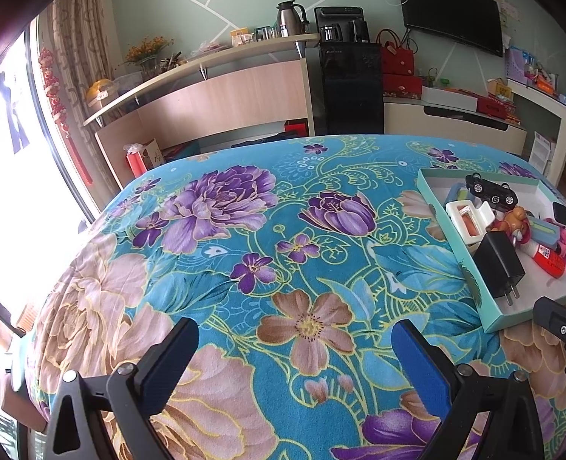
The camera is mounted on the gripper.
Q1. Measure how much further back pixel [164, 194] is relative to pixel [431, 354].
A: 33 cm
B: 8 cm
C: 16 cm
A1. A

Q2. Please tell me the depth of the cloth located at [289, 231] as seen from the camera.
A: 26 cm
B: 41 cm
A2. A

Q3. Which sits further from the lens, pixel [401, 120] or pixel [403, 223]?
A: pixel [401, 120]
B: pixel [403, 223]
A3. A

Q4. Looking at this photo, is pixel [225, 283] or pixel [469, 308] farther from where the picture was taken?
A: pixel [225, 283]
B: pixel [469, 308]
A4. A

